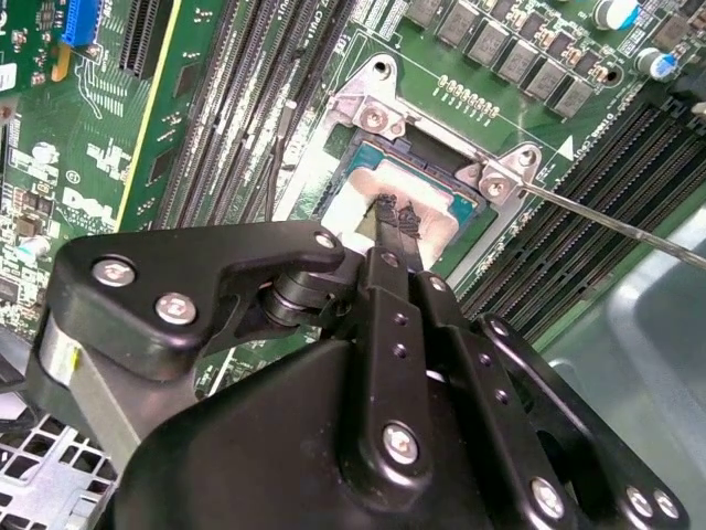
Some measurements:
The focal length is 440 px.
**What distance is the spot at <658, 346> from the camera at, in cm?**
14.6 centimetres.

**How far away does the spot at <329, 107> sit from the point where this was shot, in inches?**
5.4 inches.

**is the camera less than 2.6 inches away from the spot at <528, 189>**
No.

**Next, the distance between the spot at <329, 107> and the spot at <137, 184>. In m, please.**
0.063 metres.

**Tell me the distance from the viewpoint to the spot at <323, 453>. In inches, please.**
2.5 inches.

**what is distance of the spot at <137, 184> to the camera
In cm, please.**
13.0 centimetres.

